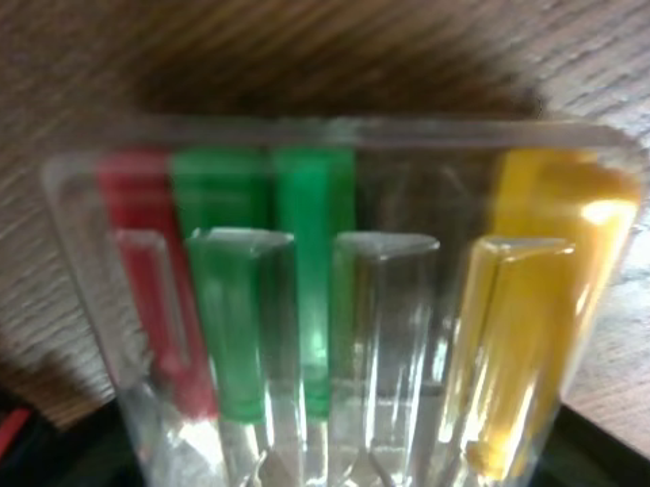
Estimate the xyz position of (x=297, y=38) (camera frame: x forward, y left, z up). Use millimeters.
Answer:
(60, 4, 28)

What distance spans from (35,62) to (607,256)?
0.095 meters

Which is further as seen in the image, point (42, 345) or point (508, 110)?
point (42, 345)

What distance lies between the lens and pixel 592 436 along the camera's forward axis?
0.066 m

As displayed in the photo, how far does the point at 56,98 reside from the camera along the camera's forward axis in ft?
0.215

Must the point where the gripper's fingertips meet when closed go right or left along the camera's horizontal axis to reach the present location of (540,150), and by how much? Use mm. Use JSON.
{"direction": "right", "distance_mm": 30}

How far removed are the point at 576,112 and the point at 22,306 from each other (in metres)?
0.104

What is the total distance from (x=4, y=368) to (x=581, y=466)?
11.3cm

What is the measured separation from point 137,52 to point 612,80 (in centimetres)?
6.8

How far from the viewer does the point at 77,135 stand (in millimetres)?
68

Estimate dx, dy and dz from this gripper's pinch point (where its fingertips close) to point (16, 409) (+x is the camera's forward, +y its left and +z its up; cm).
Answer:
(0.8, 7.3, -0.4)

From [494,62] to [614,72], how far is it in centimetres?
1.7

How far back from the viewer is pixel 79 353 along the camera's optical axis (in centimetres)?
9.3

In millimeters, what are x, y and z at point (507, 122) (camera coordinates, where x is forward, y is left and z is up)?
(64, -27, 18)

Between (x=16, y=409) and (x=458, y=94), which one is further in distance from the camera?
(x=16, y=409)

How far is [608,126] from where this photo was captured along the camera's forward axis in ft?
0.212

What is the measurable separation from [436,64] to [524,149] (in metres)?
0.018

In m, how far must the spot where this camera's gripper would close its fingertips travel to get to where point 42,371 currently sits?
0.064

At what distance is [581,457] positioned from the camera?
6.5 cm

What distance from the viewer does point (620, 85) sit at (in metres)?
0.062

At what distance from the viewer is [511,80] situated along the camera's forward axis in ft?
0.203

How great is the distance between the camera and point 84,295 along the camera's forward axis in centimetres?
8.4

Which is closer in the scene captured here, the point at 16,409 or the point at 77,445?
the point at 77,445

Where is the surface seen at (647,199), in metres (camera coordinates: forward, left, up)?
(0.070, -0.053, 0.007)
